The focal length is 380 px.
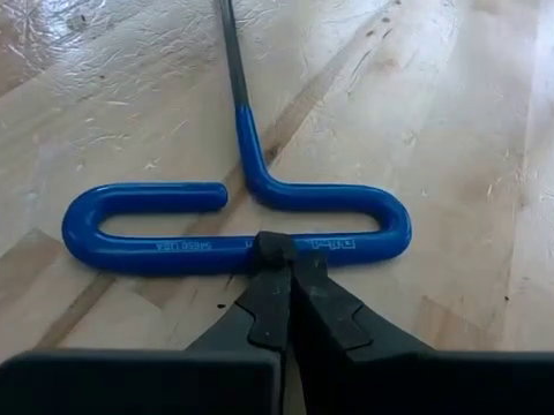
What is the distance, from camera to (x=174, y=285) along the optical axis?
92mm

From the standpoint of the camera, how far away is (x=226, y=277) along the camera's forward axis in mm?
96

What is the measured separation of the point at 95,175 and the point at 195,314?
48 mm

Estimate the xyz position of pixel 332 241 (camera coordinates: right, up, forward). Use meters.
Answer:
(0.015, -0.009, 0.103)

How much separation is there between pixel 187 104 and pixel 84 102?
3.2 cm

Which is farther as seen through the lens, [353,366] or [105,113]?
[105,113]

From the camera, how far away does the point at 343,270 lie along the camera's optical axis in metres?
0.106

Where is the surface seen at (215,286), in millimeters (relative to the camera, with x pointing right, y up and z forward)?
(-16, -20, 94)

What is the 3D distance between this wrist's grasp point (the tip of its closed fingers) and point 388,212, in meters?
0.035

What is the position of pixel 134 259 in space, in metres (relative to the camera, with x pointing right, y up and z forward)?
(-0.034, -0.013, 0.087)

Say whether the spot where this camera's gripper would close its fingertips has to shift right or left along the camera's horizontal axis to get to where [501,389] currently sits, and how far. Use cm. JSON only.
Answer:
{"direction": "right", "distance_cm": 1.8}

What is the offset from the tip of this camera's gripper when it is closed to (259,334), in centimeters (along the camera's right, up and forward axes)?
(-0.7, -0.2, -4.6)

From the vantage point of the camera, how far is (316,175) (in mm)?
122

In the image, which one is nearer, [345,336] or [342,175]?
[345,336]

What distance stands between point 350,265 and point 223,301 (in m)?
0.038

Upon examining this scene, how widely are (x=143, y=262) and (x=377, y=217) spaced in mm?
70

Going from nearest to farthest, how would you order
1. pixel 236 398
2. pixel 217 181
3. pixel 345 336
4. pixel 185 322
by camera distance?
pixel 236 398 < pixel 345 336 < pixel 185 322 < pixel 217 181

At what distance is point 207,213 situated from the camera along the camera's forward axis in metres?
0.104

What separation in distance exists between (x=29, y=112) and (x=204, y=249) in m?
0.071

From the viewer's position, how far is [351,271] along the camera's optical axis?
0.350ft

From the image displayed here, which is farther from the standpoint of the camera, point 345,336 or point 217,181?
point 217,181

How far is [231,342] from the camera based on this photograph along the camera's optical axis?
0.200ft

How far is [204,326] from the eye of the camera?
0.291 feet

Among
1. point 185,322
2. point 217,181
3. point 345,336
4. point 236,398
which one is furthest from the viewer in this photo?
point 217,181

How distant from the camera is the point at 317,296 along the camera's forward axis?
0.258ft
